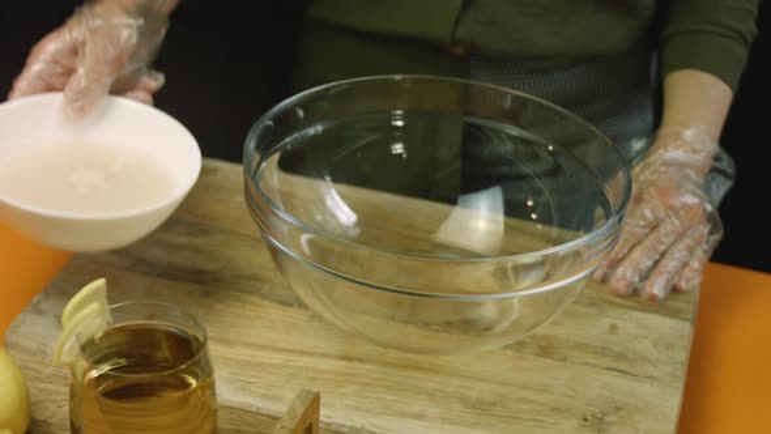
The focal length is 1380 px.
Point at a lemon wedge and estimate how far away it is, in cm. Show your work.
Position in the image: (82, 320)
Edges: (58, 364), (105, 280)
Span in pixels = sqrt((105 - 58)^2 + (364 - 280)^2) = 96 px
True span: about 5.7 cm
Distance = focal length * true span / span in pixels = 1380 * 5.7 / 96 = 81.9 cm
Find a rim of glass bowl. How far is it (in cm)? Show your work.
Position in the image: (502, 258)
Edges: (243, 156), (620, 218)
Span in pixels = sqrt((620 - 243)^2 + (218 - 156)^2) = 382 px
True span: about 24.9 cm
Distance = focal length * true span / span in pixels = 1380 * 24.9 / 382 = 90.0 cm
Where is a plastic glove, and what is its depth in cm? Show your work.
Position in the image: (667, 220)
Edges: (644, 296), (694, 128)
Span in pixels = sqrt((694 - 644)^2 + (296 - 128)^2) = 175 px
True span: about 14.5 cm
Distance = focal length * true span / span in pixels = 1380 * 14.5 / 175 = 114.3 cm
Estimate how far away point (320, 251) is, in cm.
89.5
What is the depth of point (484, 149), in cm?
110.2
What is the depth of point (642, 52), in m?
1.373
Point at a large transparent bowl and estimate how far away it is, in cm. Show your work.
Position in the image: (433, 207)
Edges: (245, 183), (618, 228)
Span in pixels = sqrt((618 - 245)^2 + (228 - 183)^2) = 376 px
True span: about 29.2 cm
Distance = focal length * true span / span in pixels = 1380 * 29.2 / 376 = 107.2 cm
